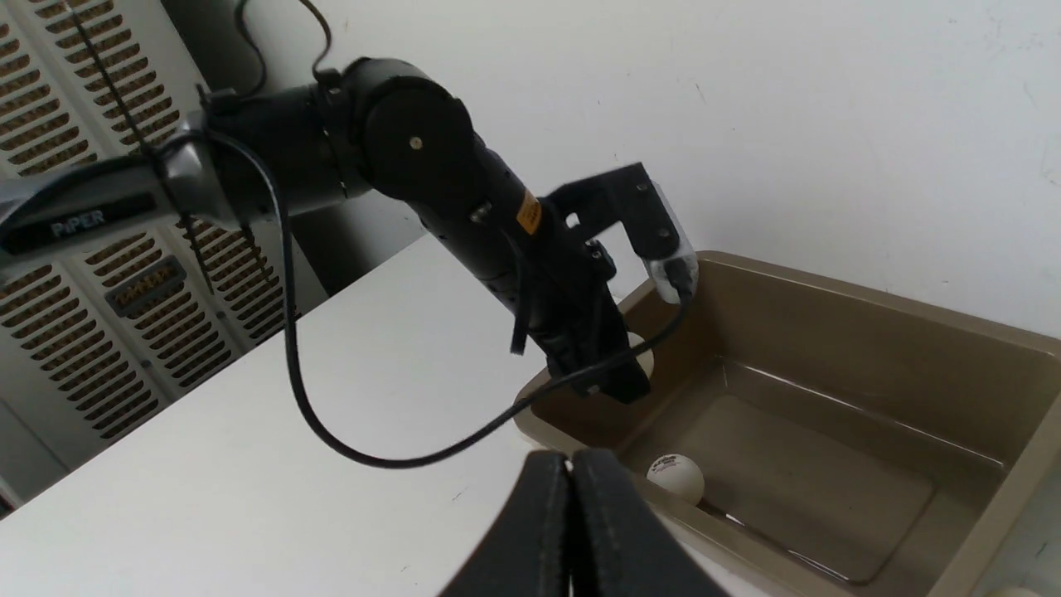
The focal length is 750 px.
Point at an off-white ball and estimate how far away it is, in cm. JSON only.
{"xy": [675, 473], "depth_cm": 52.4}
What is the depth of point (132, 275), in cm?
116.3
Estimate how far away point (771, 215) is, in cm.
57.2
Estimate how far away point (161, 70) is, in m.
1.078
